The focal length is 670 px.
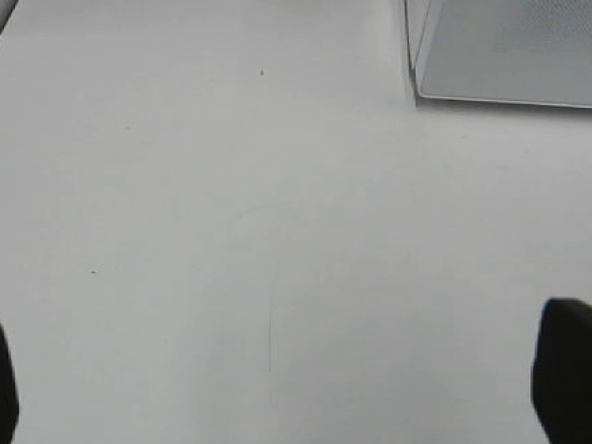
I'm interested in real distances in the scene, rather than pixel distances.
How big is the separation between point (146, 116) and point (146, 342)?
201 mm

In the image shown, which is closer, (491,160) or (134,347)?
(134,347)

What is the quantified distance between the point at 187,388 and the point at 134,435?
38 mm

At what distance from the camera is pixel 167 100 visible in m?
0.538

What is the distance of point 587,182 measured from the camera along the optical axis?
0.498 metres

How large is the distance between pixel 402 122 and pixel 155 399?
0.941 feet

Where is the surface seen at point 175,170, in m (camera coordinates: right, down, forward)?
(-0.088, -0.038, 0.491)

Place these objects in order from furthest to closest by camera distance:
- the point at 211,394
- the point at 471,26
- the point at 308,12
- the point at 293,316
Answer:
the point at 308,12 → the point at 471,26 → the point at 293,316 → the point at 211,394

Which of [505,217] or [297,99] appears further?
[297,99]

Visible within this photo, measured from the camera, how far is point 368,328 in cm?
41.3

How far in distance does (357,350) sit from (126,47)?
0.341m

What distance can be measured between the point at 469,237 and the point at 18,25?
0.427 metres

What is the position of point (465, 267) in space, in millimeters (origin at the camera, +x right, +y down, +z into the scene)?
(111, 30, 446)

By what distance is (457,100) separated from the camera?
0.547 metres

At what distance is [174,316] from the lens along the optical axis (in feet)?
1.351

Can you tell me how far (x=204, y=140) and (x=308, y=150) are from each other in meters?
0.079

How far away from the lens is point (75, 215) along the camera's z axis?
0.460m

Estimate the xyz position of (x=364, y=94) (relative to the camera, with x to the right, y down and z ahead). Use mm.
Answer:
(55, -103, 552)

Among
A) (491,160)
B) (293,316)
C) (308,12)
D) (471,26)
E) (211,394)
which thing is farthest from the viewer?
(308,12)

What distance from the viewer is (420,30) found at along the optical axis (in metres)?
0.505

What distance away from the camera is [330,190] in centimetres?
48.4

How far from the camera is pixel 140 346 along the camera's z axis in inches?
15.67
